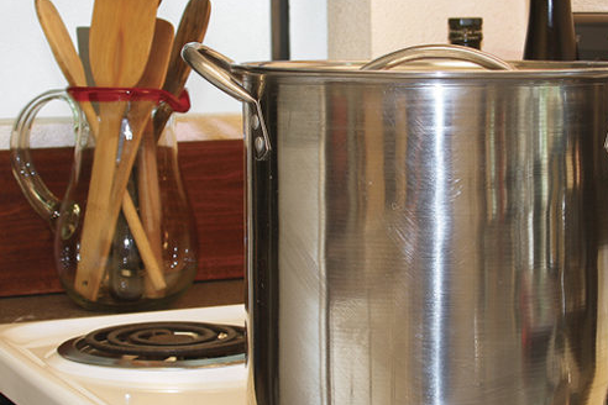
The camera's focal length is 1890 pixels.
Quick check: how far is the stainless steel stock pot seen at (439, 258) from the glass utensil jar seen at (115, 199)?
Approximately 62 cm
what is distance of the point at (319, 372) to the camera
Approximately 122 cm
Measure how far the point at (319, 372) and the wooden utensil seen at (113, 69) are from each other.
Approximately 62 cm
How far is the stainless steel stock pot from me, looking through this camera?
Approximately 119 cm
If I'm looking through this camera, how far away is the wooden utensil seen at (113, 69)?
Approximately 175 cm
